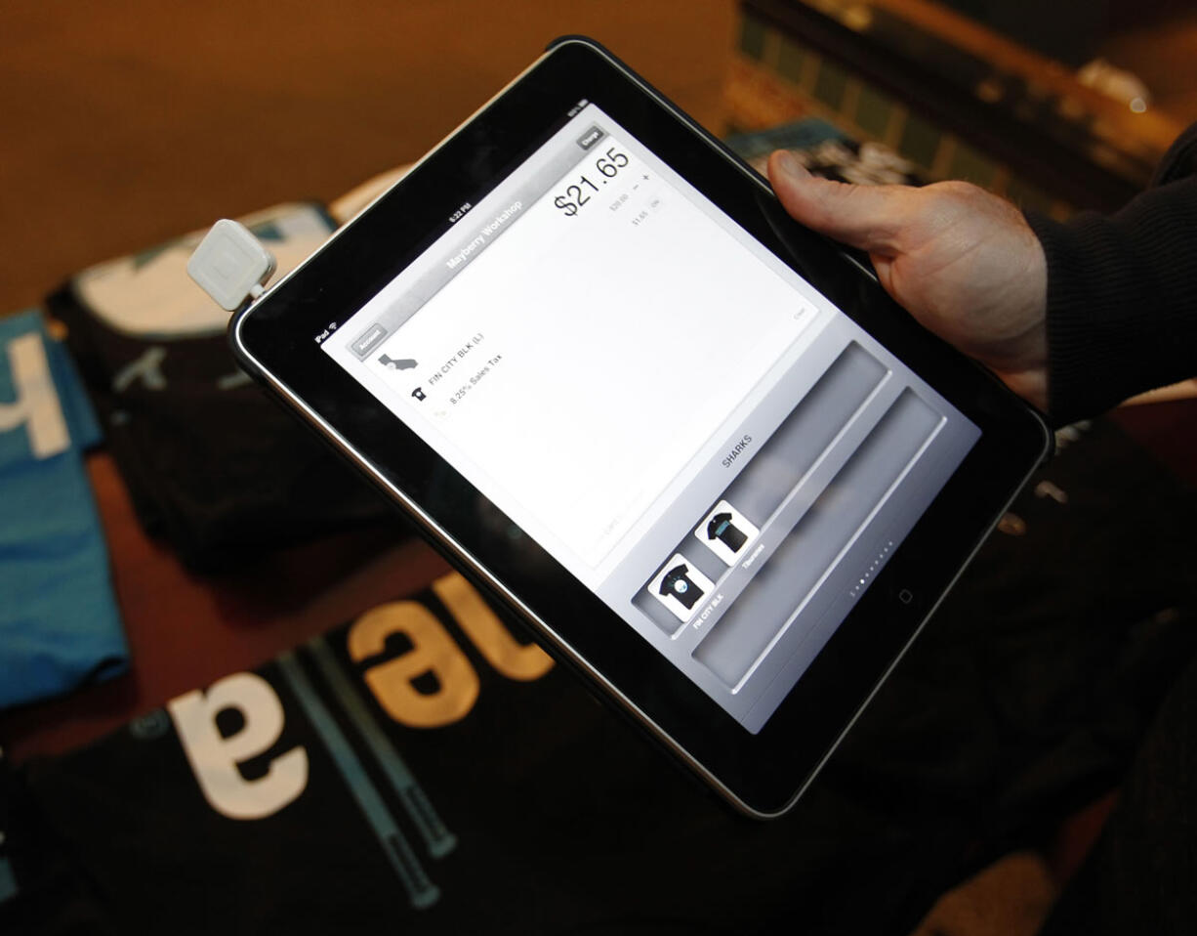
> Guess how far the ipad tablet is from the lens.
41.1 centimeters.
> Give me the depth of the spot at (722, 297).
42.7 centimeters.
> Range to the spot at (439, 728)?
48.5 centimeters.
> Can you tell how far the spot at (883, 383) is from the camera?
44.3 centimeters.
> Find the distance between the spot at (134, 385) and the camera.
56.3 centimeters.
